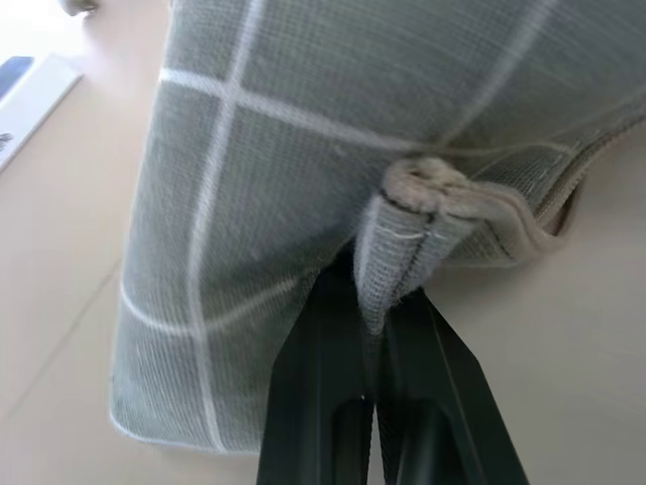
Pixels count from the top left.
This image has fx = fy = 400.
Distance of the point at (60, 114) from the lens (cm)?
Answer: Maybe 31.3 cm.
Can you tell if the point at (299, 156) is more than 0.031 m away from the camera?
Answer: Yes
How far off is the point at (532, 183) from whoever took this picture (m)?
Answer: About 0.090 m from the camera.
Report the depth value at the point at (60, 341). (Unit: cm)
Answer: Around 18.4 cm.
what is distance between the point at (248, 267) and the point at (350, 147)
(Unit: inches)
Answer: It's about 1.1 in.
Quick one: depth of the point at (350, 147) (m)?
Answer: 0.061 m or so.
